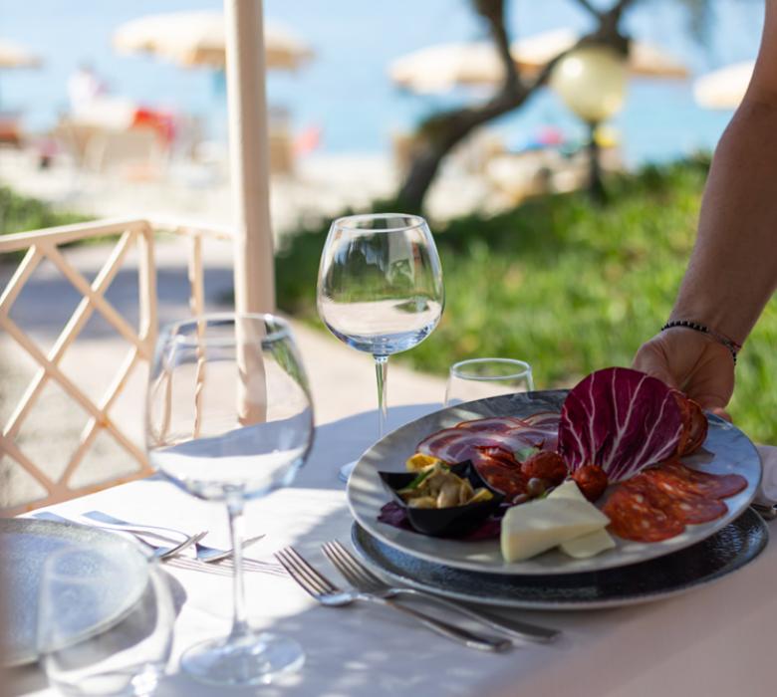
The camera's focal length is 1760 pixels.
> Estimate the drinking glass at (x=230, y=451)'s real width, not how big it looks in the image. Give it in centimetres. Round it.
~10 centimetres
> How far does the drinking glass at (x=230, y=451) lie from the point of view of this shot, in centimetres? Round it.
~107 centimetres
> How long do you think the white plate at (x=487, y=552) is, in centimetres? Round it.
~29 centimetres
